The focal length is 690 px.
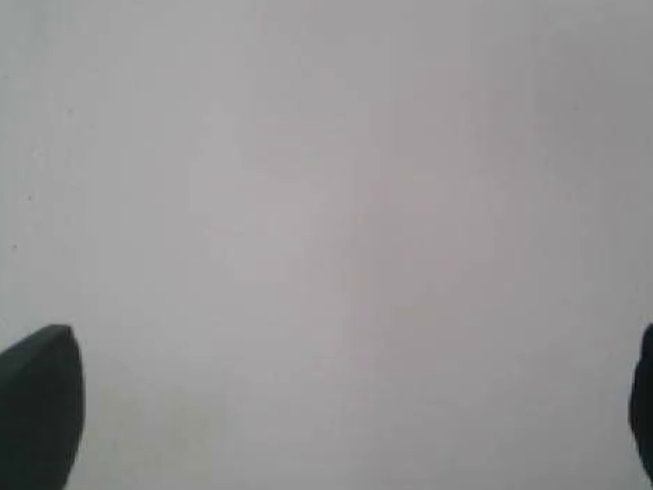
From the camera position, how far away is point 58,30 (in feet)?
1.17

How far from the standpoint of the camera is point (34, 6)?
0.36 metres

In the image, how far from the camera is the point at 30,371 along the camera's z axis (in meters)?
0.10

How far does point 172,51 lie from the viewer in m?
0.35

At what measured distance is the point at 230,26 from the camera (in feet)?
1.15

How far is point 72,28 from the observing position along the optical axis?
1.170ft

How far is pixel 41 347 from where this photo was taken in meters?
0.11

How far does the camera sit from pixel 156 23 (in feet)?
1.16

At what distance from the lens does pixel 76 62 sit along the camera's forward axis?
1.165 feet
